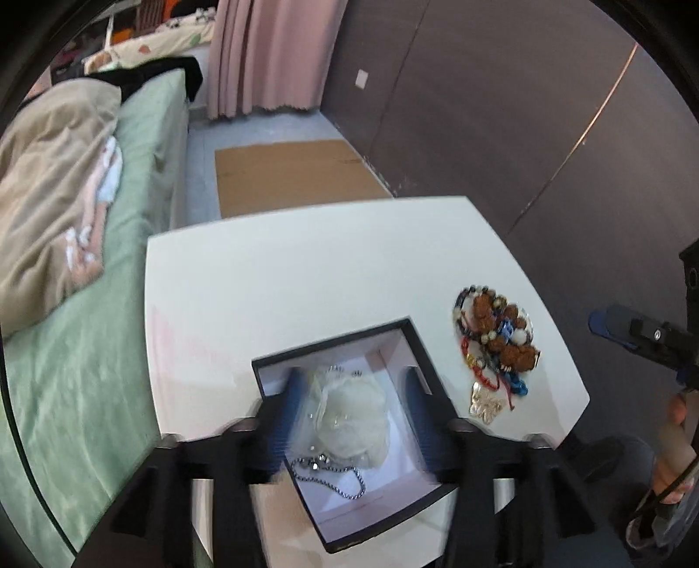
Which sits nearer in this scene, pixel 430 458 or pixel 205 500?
pixel 430 458

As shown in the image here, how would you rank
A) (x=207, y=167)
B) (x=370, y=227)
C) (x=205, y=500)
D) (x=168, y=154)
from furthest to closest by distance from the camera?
1. (x=207, y=167)
2. (x=168, y=154)
3. (x=370, y=227)
4. (x=205, y=500)

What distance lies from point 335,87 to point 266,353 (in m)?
1.627

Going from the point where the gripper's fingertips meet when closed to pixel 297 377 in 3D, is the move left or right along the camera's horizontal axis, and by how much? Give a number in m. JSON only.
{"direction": "left", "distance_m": 0.022}

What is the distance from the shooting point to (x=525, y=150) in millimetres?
510

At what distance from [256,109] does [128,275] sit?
1674mm

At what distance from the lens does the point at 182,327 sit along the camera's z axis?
186 mm

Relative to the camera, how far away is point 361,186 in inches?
41.79

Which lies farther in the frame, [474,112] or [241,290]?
[474,112]

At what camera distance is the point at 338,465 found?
16.4 centimetres

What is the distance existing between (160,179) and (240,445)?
0.507m

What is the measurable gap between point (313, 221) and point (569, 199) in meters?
0.613

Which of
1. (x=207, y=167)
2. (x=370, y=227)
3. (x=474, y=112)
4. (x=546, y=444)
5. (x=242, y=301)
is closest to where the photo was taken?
(x=546, y=444)

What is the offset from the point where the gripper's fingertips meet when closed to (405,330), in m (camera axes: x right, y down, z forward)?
(0.036, -0.017, 0.045)

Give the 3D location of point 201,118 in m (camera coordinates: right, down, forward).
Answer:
(-0.859, -1.058, 1.085)

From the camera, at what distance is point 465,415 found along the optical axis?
0.208 metres

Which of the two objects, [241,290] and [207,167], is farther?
[207,167]

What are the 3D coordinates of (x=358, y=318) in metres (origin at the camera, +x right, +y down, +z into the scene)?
(0.006, 0.013, 0.232)

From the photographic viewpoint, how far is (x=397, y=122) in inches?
35.27

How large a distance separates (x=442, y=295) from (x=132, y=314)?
30.5 centimetres

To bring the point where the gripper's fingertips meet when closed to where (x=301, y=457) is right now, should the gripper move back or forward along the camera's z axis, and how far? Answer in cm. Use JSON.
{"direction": "forward", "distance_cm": 3.0}

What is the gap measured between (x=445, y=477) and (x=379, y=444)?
0.317 ft

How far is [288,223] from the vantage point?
26.7 centimetres

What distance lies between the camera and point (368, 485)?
162 millimetres

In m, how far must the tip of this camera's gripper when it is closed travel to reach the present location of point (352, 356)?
0.061

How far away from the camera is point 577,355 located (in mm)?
516

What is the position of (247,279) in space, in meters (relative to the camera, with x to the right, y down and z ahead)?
(-0.092, -0.021, 0.223)
